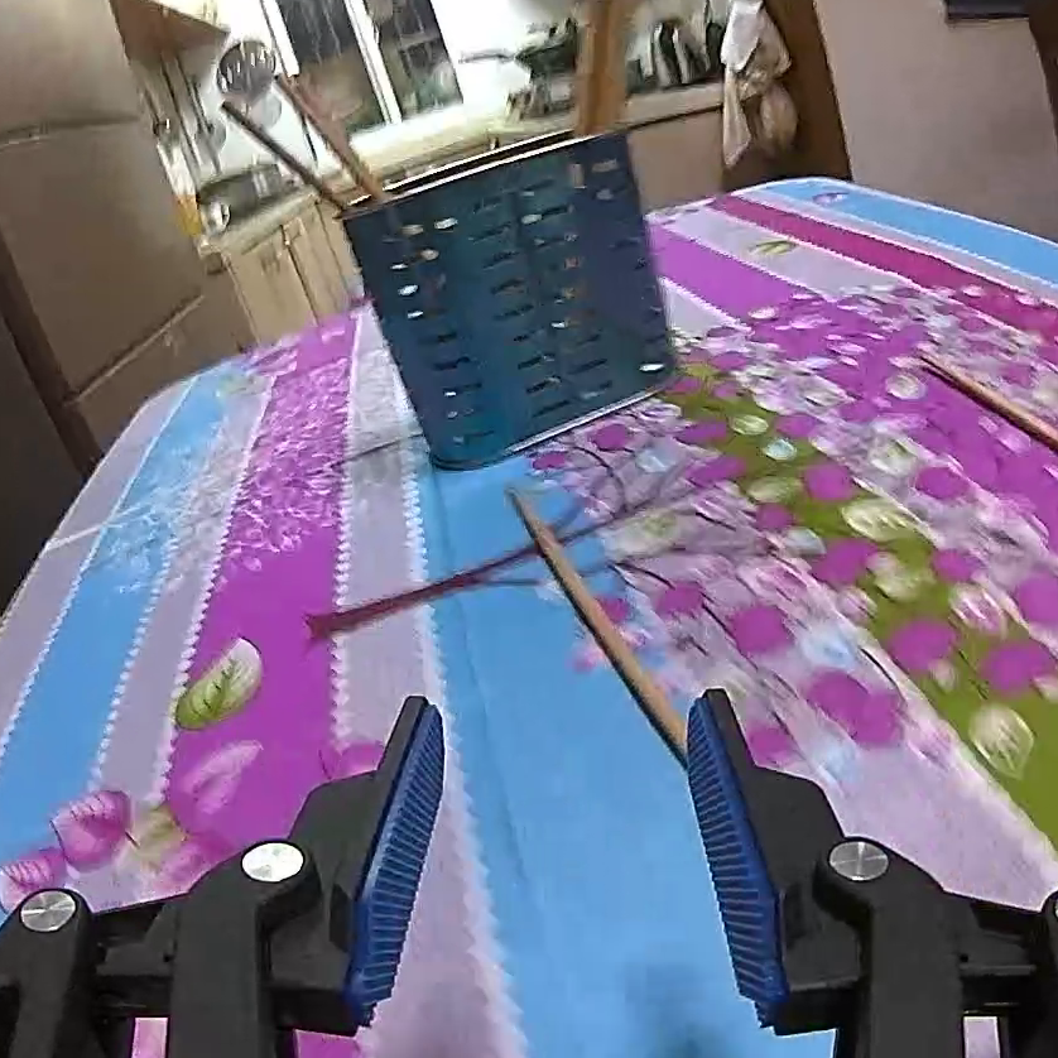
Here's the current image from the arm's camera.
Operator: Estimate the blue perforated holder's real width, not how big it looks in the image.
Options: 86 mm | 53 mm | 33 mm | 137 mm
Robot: 137 mm
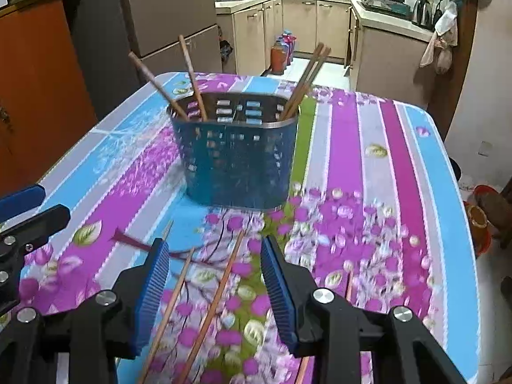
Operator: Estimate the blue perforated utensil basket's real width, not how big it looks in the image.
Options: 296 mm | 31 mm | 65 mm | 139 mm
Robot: 139 mm
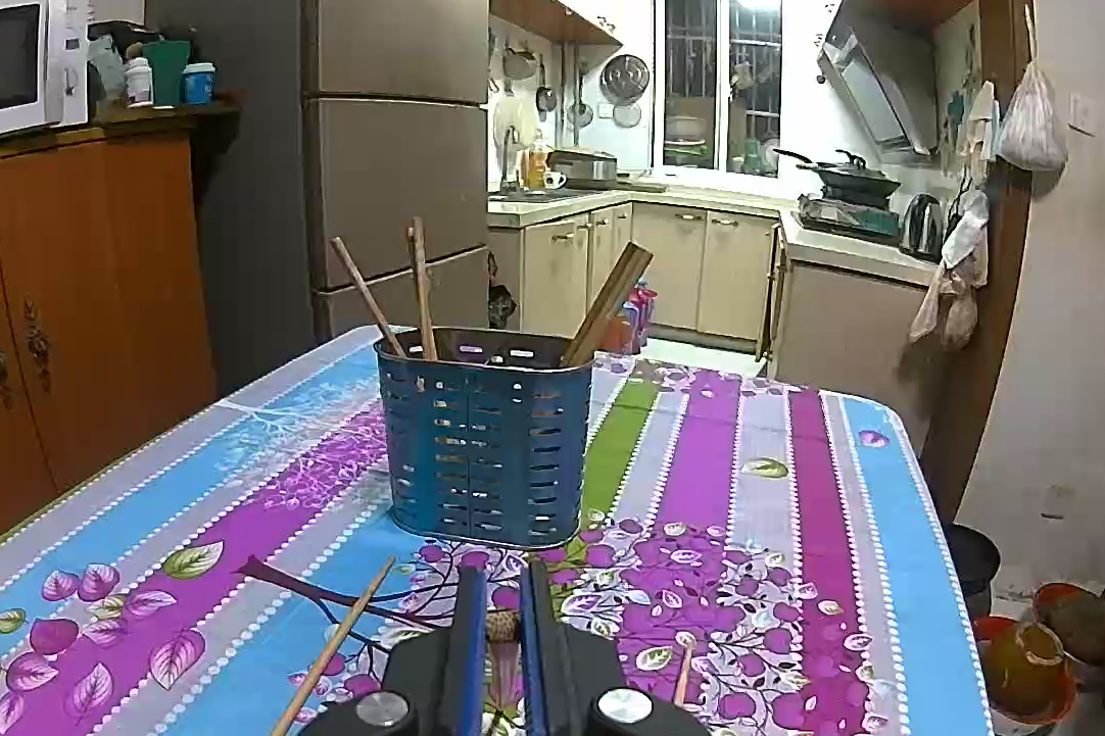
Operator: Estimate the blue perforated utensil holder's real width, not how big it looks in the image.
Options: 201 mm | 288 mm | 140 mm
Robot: 140 mm
